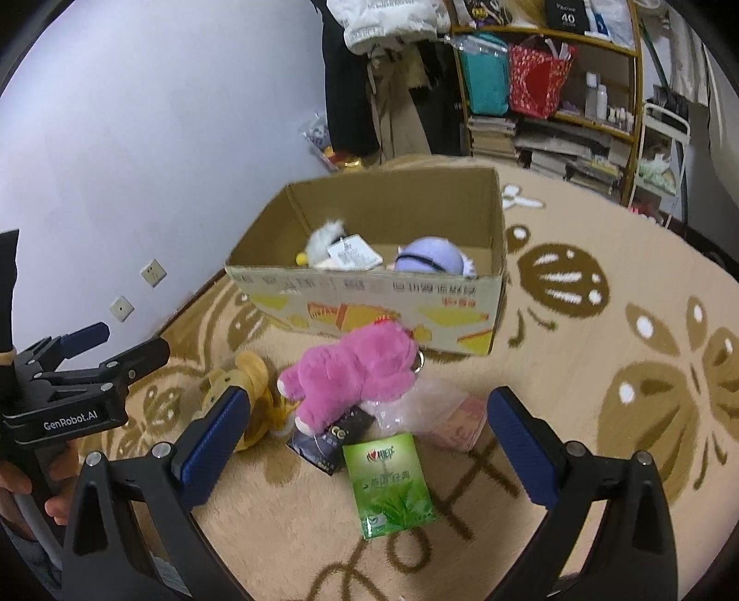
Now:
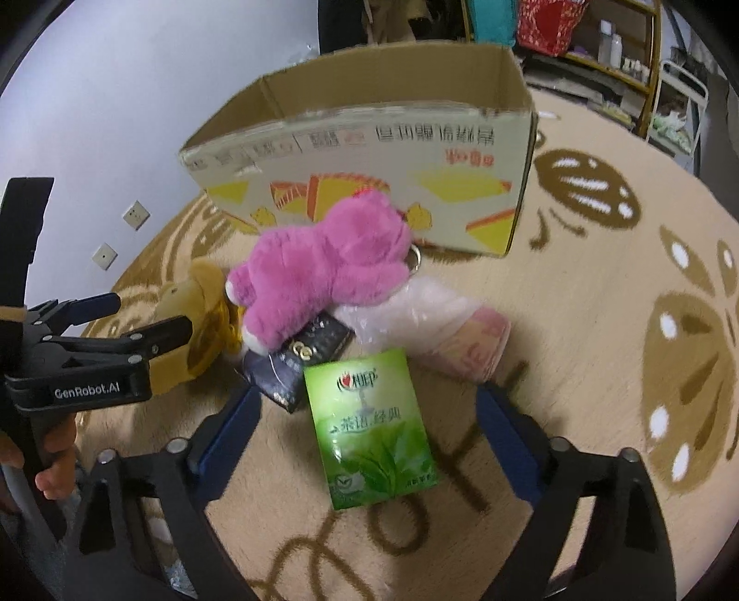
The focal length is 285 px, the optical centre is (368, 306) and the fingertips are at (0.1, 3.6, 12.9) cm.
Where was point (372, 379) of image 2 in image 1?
[390, 453]
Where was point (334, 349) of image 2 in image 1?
[361, 431]
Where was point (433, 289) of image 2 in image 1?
[432, 388]
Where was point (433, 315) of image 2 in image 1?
[431, 408]
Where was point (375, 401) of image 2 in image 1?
[392, 468]
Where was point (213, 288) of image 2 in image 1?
[260, 378]
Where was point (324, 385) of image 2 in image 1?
[357, 458]
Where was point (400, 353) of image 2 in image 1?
[409, 435]
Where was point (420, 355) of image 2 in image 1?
[423, 435]
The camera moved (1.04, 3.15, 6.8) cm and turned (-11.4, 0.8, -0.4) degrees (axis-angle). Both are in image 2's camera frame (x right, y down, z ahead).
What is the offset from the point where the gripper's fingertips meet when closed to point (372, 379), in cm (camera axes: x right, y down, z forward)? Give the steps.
Match in image 1: (390, 453)
Lens distortion: too large to triangulate
Depth by eye ~ 13.3 cm
Right of the camera = (x - centre x) * depth / focal length = (372 - 368) * 13.3 / 285 = 0.2 cm
Down from the camera = (y - centre y) * depth / focal length = (379 - 306) * 13.3 / 285 = 3.4 cm
From the fingertips = (right, down, depth) - fingertips = (0.2, 3.4, 13.3) - (0.1, 3.6, 12.9) = (0.1, -0.2, 0.4) cm
Between the fingers? yes
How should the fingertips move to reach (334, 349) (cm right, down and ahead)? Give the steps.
Match in image 1: (361, 431)
Lens distortion: small
Without the rotation = (361, 431) rotated by (11.4, -0.8, 0.4) degrees = (357, 368)
Shift in x = 357 - 334 = 23 px
Pixels from centre = 357 - 368 = -11 px
Depth = (focal length * move right - pixels from centre * move ahead) / shift = (285 * 1.04 - (-11) * 6.8) / 23 = (296.4 - (-74.8)) / 23 = 371.2 / 23 = 16.1 cm
Right of the camera = (x - centre x) * depth / focal length = (334 - 368) * 16.1 / 285 = -1.9 cm
Down from the camera = (y - centre y) * depth / focal length = (349 - 306) * 16.1 / 285 = 2.4 cm
From the fingertips = (right, down, depth) - fingertips = (-1.9, 2.4, 16.1) - (0.1, 3.6, 12.9) = (-2.0, -1.2, 3.2) cm
Between the fingers? no
